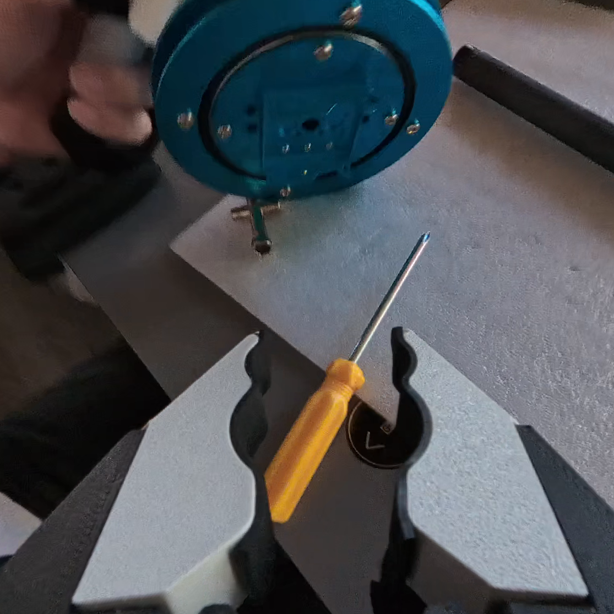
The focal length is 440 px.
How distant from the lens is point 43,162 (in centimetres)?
29.2

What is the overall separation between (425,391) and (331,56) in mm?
127

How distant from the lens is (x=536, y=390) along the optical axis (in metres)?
0.170

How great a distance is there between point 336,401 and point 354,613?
78 millimetres

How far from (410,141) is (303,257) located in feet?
0.244

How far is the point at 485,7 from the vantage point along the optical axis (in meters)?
0.315

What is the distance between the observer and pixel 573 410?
163mm

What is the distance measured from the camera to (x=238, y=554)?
6.5 cm

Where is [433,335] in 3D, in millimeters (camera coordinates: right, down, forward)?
(57, 14, 194)

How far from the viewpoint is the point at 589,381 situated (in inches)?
6.58

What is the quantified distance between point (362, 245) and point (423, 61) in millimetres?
81

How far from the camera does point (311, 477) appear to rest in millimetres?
164

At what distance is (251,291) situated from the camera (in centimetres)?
23.2

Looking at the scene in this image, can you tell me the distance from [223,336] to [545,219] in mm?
166

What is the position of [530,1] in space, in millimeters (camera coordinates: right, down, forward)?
(144, -191, 307)

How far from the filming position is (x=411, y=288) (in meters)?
0.211

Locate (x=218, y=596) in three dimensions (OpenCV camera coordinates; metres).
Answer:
(-0.014, 0.045, 0.063)
